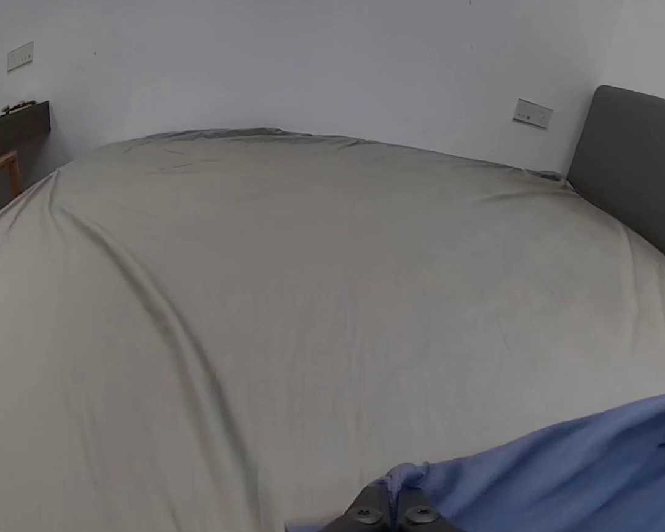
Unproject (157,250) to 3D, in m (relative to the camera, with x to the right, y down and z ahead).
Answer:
(-0.260, -0.032, 0.490)

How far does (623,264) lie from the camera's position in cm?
63.0

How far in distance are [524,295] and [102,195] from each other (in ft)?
2.879

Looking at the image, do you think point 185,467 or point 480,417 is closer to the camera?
point 185,467

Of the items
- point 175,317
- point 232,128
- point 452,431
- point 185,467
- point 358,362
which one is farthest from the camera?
point 232,128

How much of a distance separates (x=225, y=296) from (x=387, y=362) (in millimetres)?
201

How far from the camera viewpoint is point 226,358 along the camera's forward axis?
31.6 cm

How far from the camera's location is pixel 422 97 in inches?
48.17

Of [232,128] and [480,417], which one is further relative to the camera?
[232,128]

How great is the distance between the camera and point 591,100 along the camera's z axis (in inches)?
45.42

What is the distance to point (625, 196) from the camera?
3.133ft

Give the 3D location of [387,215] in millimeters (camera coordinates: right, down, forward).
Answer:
(101, -97, 654)

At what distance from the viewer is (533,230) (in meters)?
0.699

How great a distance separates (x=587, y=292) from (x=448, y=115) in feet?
3.279

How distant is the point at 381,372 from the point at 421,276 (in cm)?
19.6

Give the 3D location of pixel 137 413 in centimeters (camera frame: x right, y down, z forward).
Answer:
(-17.2, 11.4, 25.5)

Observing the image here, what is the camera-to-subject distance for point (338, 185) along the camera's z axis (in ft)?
2.579

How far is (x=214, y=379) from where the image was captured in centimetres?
29.2

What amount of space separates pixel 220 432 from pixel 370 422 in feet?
0.401

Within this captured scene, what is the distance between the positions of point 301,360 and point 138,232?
39.9 cm

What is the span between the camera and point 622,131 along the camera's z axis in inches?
37.87

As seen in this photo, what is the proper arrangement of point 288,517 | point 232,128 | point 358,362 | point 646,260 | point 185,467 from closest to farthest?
point 288,517 → point 185,467 → point 358,362 → point 646,260 → point 232,128
